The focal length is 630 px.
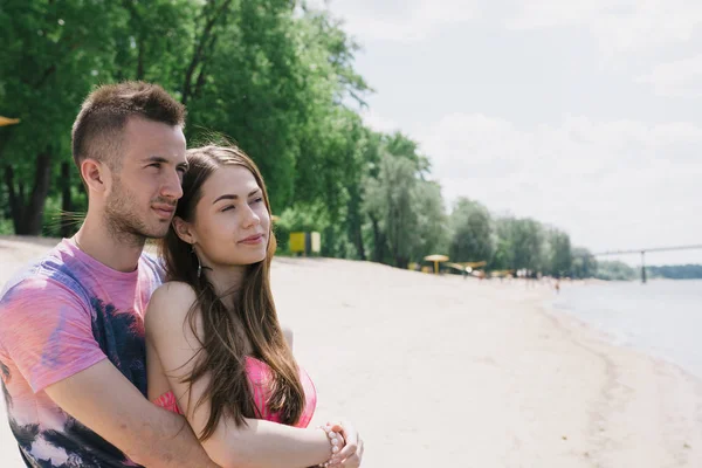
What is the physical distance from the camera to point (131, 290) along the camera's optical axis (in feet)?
7.09

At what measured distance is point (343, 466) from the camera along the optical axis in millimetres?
2314

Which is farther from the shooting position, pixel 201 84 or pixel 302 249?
pixel 302 249

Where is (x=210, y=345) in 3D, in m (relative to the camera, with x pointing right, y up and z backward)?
(-0.47, -0.37, -2.10)

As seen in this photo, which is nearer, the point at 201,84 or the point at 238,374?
the point at 238,374

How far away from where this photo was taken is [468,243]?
71000mm

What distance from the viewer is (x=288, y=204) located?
31016 mm

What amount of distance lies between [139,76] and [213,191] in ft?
73.6

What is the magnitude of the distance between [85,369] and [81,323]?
136mm

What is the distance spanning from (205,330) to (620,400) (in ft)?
35.3

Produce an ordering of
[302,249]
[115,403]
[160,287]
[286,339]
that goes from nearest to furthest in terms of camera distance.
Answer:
[115,403] → [160,287] → [286,339] → [302,249]

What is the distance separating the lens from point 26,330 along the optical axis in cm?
183

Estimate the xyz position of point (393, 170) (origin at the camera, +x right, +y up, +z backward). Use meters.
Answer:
(3.37, 5.03, -49.47)

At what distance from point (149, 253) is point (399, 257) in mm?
47852

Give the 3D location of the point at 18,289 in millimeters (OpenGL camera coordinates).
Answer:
(-982, -164, -1851)

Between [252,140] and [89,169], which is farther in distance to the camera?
[252,140]

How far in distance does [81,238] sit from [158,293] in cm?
32

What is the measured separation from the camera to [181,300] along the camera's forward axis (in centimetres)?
217

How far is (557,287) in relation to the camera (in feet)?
205

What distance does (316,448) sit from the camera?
223 centimetres

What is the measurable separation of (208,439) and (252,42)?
25.3 metres

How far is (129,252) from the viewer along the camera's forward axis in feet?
7.13

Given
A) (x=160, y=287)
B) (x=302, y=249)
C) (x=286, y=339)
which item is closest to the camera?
(x=160, y=287)
